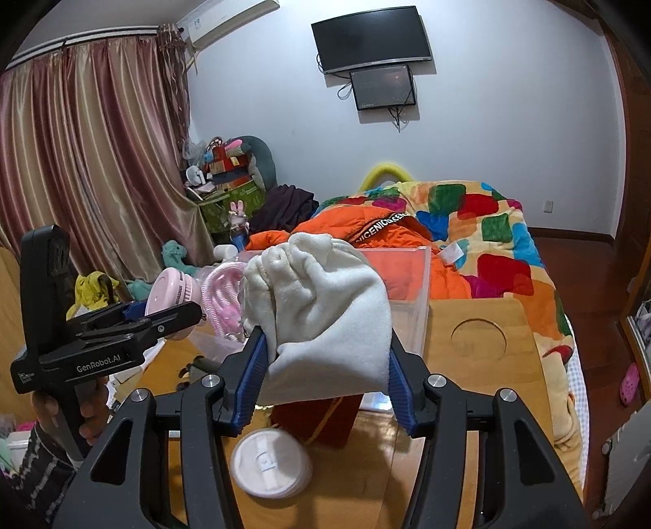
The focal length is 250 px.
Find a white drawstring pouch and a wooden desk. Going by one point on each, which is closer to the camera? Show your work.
White drawstring pouch: at (325, 301), depth ≈ 11.1 cm
Wooden desk: at (480, 366), depth ≈ 21.0 cm
Compare the depths: 11.1 < 21.0
Closer to the camera: white drawstring pouch
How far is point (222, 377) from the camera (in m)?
0.08
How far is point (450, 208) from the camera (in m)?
0.80
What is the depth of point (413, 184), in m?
1.02
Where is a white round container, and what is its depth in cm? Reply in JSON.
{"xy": [270, 462], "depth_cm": 15.4}
